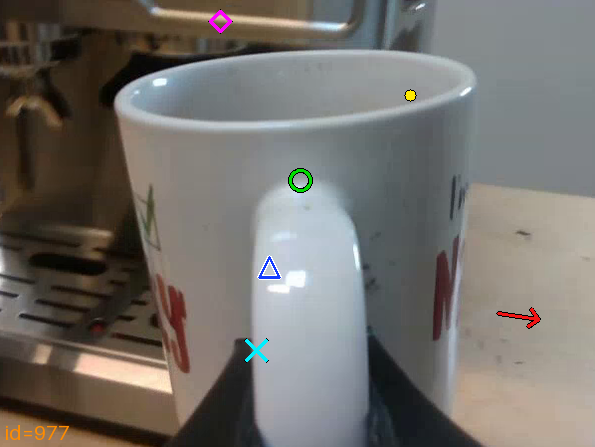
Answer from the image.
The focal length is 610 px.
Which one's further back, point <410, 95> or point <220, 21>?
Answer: Point <220, 21>.
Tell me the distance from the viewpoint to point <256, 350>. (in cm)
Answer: 8.5 cm.
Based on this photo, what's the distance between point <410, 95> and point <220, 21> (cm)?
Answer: 10.8 cm.
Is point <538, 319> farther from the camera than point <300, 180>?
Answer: Yep.
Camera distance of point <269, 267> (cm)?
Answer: 9.1 cm.
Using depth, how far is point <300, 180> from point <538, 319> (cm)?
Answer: 41.4 cm.
